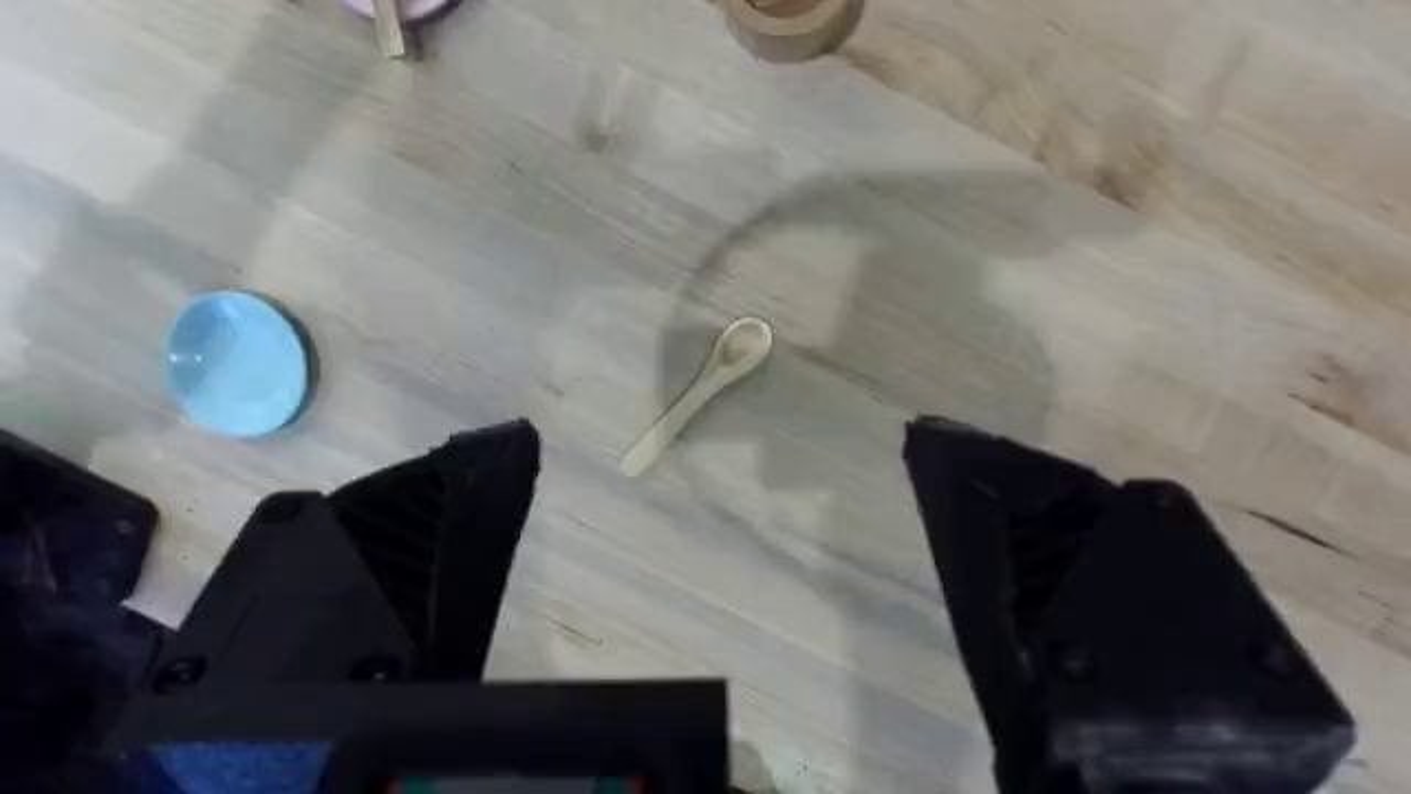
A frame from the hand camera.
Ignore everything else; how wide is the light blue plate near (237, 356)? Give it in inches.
3.1
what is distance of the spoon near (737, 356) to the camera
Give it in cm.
41.8
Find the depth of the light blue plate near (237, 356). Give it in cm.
43.6
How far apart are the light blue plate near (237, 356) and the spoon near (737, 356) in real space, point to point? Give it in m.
0.271
